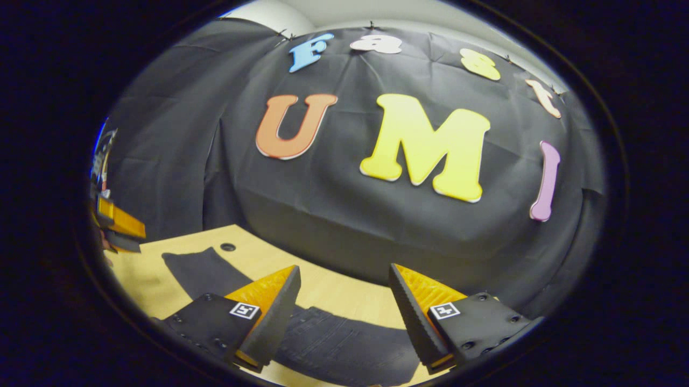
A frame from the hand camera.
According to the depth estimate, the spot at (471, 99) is fifteen inches from the camera.
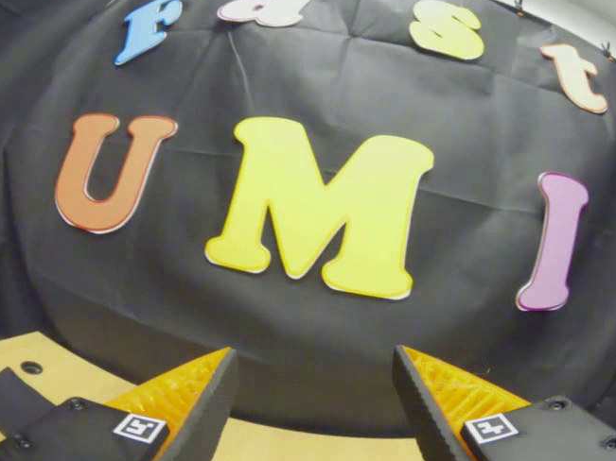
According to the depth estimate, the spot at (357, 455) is eighteen inches from the camera.
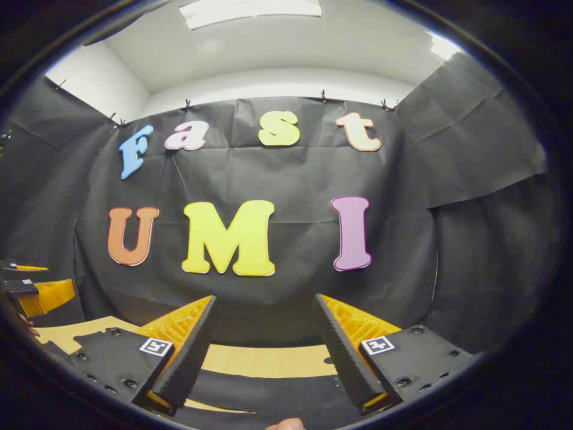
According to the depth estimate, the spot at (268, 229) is twenty-five inches from the camera.
